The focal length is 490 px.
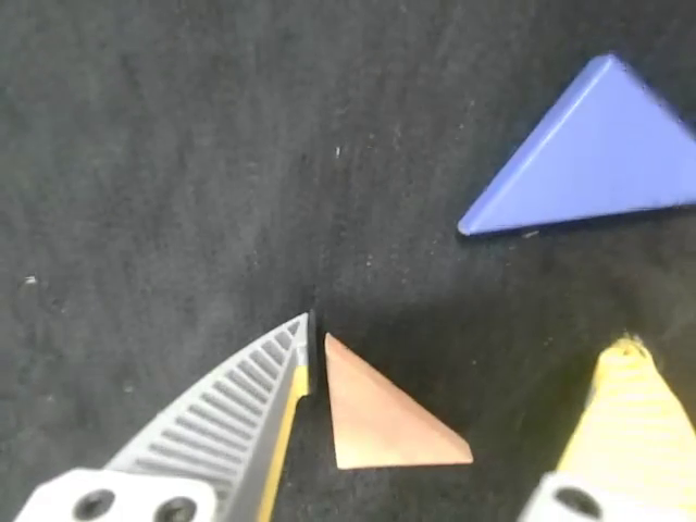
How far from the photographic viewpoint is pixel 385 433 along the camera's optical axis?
0.391 ft

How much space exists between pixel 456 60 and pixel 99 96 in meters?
0.078

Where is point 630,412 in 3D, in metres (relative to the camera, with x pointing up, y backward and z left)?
(-0.031, -0.096, -0.057)

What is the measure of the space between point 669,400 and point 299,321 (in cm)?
7.8

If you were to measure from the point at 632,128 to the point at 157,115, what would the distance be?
10.1cm

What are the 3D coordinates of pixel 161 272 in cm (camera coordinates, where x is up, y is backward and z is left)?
(-0.4, -11.9, 4.2)

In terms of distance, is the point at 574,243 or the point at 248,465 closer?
the point at 248,465

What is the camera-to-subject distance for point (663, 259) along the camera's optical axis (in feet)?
0.396

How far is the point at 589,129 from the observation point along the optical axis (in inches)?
4.02

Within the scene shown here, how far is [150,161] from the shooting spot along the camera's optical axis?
4.40 inches

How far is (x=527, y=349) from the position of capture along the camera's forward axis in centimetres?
12.5

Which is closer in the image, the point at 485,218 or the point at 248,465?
the point at 248,465

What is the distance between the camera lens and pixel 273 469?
0.092 meters

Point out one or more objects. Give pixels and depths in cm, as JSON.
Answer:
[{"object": "black cloth", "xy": [164, 163], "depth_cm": 11.2}]

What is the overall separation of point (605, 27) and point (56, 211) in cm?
12.9

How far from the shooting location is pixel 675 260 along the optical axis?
121mm

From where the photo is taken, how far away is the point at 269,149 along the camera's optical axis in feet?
0.366
